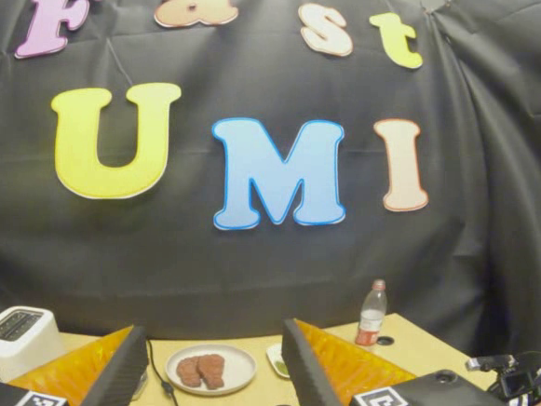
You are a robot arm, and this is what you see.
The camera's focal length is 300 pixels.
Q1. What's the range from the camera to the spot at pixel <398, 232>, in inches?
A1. 35.3 in

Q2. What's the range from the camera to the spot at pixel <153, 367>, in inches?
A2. 23.4 in

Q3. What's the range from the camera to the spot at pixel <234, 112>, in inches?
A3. 29.0 in

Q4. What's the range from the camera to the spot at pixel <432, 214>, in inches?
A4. 36.8 in

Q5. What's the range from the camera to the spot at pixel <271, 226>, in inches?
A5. 30.6 in

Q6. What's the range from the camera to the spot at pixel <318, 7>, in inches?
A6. 31.1 in

